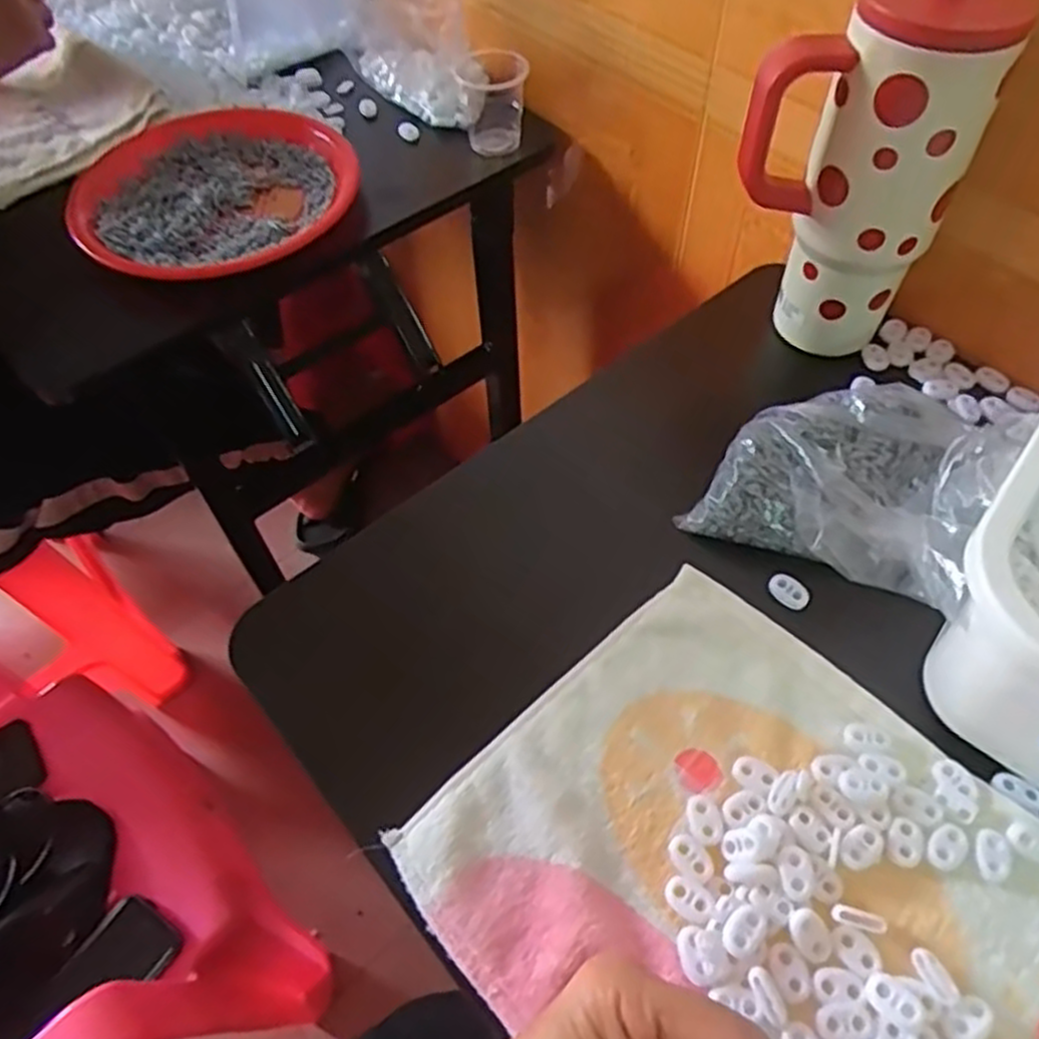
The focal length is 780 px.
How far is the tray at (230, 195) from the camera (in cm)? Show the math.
Endpoints: (66, 229), (356, 155)
Physical size: about 25.1 cm
Size in pixels = sqrt((356 - 66)^2 + (229 - 155)^2) = 299 px
Depth = focal length * physical size / size in pixels = 780 * 25.1 / 299 = 65.5 cm
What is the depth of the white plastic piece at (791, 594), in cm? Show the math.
Endpoints: (769, 579), (808, 605)
Physical size: about 2.6 cm
Size in pixels = sqrt((808 - 769)^2 + (605 - 579)^2) = 47 px
Depth = focal length * physical size / size in pixels = 780 * 2.6 / 47 = 43.1 cm
